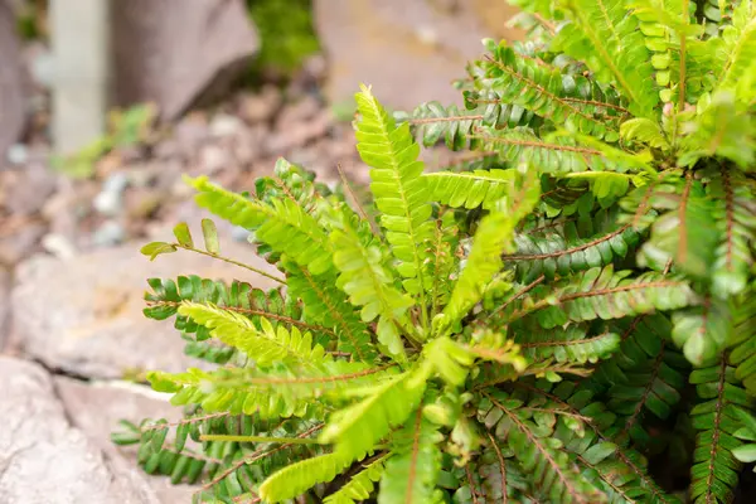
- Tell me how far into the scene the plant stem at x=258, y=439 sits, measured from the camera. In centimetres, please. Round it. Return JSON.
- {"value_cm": 49}
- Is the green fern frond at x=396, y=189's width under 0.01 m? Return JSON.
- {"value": false}
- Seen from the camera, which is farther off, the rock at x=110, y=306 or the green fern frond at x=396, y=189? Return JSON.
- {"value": "rock"}
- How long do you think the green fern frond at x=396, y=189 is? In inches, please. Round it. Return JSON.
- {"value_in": 5}
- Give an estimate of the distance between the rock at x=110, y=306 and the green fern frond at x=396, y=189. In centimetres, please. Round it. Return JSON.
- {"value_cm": 30}
